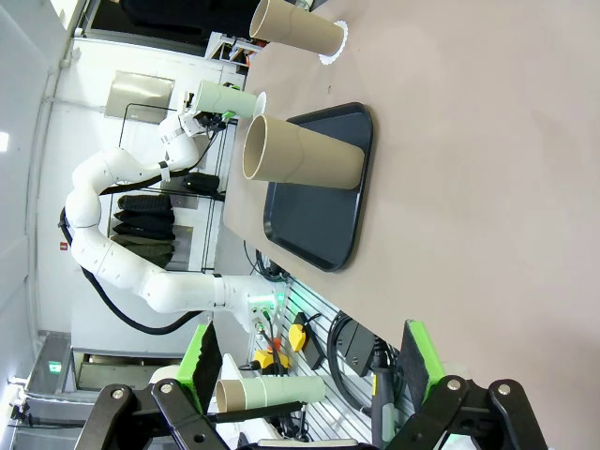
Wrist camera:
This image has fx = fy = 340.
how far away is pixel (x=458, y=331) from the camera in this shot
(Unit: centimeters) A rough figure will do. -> About 31 centimeters
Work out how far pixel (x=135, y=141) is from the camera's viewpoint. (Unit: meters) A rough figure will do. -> About 3.70 meters
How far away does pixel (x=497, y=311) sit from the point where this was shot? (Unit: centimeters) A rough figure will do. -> About 28 centimeters
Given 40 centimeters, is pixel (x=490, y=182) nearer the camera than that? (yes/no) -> Yes
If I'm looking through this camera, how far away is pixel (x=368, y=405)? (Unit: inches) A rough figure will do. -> About 25 inches
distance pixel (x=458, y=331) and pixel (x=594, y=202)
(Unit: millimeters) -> About 185 millimeters
